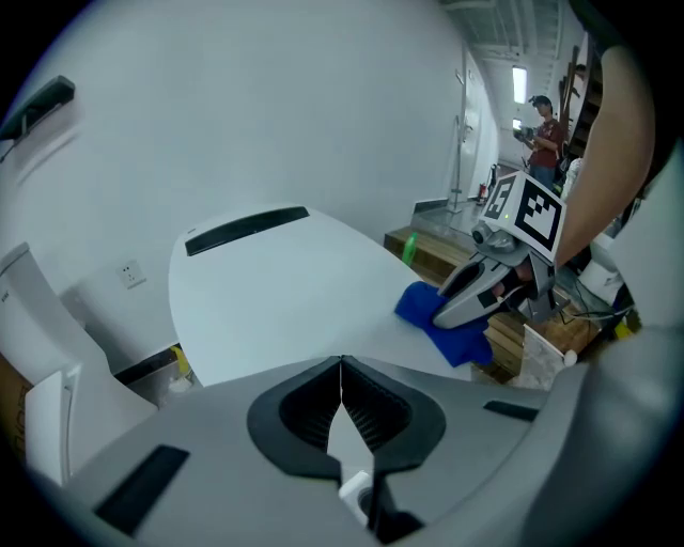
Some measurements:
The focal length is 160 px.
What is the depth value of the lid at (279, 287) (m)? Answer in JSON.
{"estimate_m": 0.229}

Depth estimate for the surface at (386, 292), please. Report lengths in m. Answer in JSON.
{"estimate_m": 0.249}

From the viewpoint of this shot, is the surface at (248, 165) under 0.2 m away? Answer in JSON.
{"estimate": false}

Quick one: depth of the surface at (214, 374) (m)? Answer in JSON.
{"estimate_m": 0.127}

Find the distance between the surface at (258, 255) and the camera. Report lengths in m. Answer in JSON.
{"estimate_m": 0.273}

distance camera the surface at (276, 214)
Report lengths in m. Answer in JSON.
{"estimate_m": 0.367}

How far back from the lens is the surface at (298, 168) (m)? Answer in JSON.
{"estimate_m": 0.529}

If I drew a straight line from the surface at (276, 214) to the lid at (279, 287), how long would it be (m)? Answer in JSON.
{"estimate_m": 0.230}

